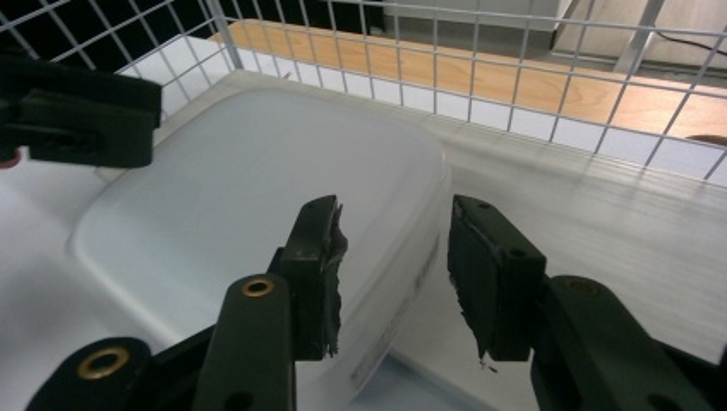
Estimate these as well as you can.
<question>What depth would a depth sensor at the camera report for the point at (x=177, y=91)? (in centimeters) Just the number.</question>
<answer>36.5</answer>
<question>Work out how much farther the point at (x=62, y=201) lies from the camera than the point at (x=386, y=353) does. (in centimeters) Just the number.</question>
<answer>12.3</answer>
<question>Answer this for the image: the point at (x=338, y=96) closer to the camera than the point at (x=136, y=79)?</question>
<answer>No.</answer>
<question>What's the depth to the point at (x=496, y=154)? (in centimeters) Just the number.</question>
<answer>22.2</answer>
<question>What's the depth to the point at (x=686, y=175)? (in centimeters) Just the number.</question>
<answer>19.0</answer>
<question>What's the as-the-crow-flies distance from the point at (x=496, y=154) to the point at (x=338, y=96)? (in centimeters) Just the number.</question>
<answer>13.6</answer>
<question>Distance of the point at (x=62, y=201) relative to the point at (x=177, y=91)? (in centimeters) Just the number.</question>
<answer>14.5</answer>
